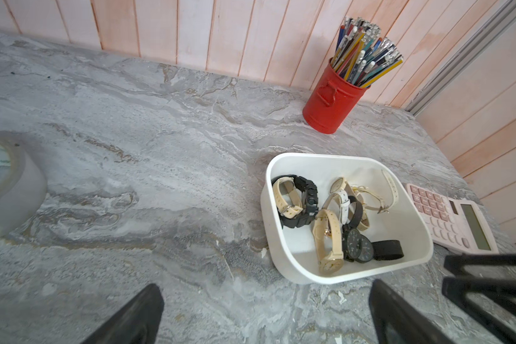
Straight-line range from the fingertips to the beige watch at column 330, row 261: 0.199 m.
Taken left-right from the claw, the chunky black watch at column 296, row 214 is located 0.042 m right.
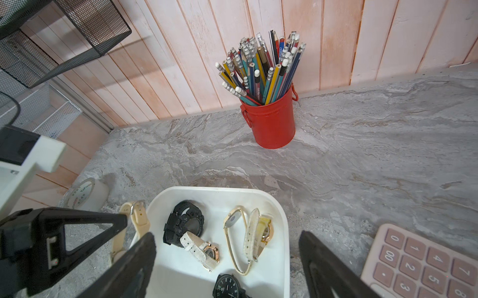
Straight-line range from the fingertips to the chunky black watch at column 186, row 218: 0.216 m.
Taken left-right from the claw, the calculator is located 0.201 m right.
